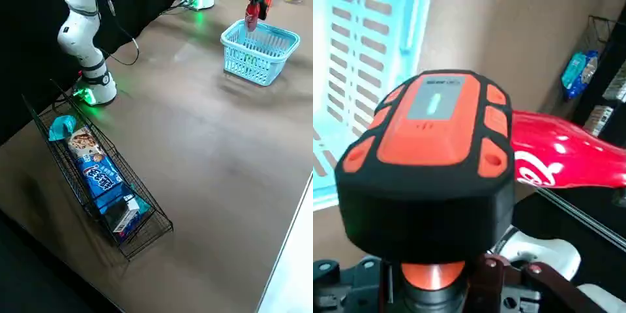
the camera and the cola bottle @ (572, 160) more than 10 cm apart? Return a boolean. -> true
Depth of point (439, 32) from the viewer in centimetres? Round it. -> 48
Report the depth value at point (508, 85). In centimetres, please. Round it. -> 72
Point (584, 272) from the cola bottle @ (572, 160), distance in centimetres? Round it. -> 119
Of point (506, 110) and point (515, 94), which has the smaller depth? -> point (506, 110)
